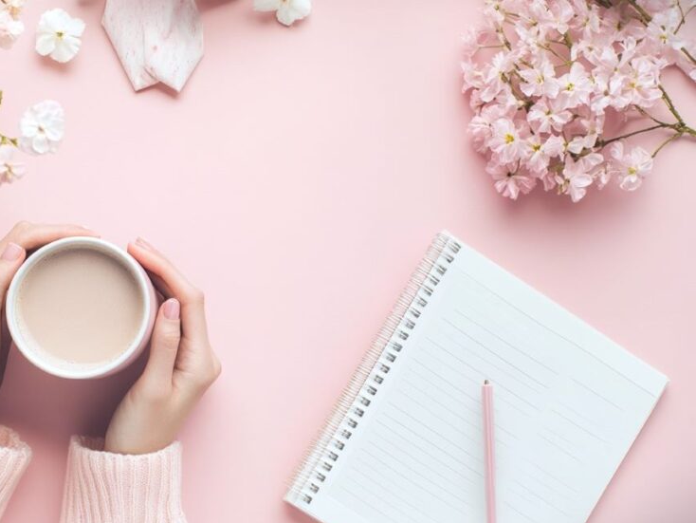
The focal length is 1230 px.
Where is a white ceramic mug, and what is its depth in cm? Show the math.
Pixel: (66, 365)
Opposite edges: (12, 336), (153, 286)
Size in the image = √((153 − 12)² + (336 − 286)²) = 150 px
Real size ≈ 7.7 cm
Distance from the camera = focal length × real size / size in the image = 1230 × 7.7 / 150 = 63.1 cm
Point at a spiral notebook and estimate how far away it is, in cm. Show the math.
Pixel: (440, 428)
Opposite edges: (285, 498), (626, 352)
Size in the image = √((626 − 285)² + (498 − 352)²) = 371 px
Real size ≈ 22.3 cm
Distance from the camera = focal length × real size / size in the image = 1230 × 22.3 / 371 = 73.9 cm
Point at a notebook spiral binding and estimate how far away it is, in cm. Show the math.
Pixel: (372, 372)
Opposite edges: (294, 502), (449, 236)
Size in the image = √((449 − 294)² + (502 − 236)²) = 308 px
Real size ≈ 18.5 cm
Distance from the camera = focal length × real size / size in the image = 1230 × 18.5 / 308 = 73.9 cm
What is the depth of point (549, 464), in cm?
73.9
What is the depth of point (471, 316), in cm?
74.1
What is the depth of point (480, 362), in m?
0.741
